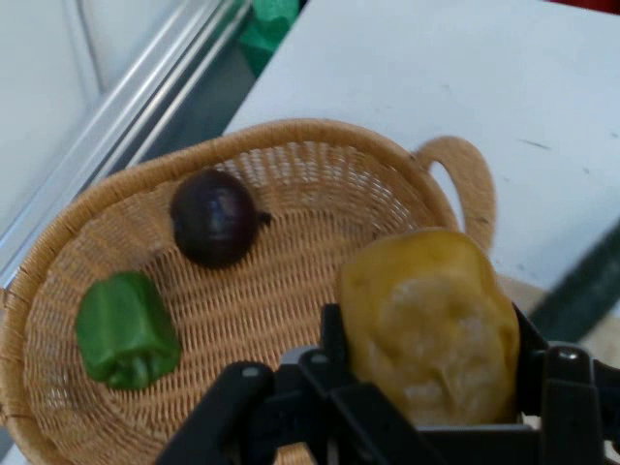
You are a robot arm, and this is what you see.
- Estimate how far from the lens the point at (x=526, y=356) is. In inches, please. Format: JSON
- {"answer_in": 6.1}
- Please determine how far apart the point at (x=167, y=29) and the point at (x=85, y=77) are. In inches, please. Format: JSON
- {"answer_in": 4.5}
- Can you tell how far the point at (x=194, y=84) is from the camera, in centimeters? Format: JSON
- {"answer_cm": 70.8}
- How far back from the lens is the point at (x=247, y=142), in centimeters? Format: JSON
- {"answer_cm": 49.8}
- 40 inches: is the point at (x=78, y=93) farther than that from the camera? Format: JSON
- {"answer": false}
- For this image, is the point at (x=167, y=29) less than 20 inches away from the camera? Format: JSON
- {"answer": false}
